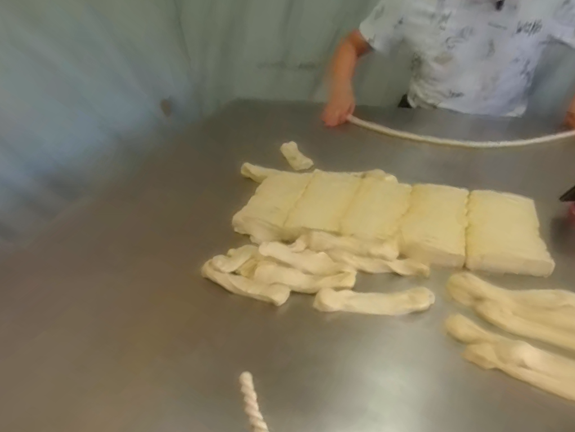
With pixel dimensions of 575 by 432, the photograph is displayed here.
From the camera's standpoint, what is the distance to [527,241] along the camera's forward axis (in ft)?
1.903

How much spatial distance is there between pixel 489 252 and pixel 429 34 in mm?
803

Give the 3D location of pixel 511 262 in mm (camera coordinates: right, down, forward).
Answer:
(351, 73, 569)

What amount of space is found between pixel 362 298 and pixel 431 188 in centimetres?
29.8

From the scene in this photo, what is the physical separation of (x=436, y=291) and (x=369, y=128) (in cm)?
62.5

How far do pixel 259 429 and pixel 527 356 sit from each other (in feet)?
1.085

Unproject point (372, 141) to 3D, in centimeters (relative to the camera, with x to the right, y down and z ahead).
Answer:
(25.0, -21.8, 108.2)

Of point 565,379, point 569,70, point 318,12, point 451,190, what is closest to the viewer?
point 565,379

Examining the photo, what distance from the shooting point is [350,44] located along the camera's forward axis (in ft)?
3.920

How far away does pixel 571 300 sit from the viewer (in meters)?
0.492

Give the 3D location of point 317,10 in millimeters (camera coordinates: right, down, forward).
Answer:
(136, -907, 1654)

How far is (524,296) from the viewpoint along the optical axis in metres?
0.506

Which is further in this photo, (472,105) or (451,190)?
(472,105)

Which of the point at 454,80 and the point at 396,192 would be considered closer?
the point at 396,192

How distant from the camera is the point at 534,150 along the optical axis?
908mm

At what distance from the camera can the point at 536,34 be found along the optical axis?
103.6cm

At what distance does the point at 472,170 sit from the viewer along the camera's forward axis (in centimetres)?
95.8

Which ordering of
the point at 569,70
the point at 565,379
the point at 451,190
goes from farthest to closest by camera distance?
the point at 569,70
the point at 451,190
the point at 565,379

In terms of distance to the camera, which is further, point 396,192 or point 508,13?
point 508,13

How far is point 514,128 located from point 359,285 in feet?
4.334

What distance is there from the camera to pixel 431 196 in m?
0.704

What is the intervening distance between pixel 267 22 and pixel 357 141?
3.244ft

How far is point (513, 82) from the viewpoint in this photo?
110.2cm
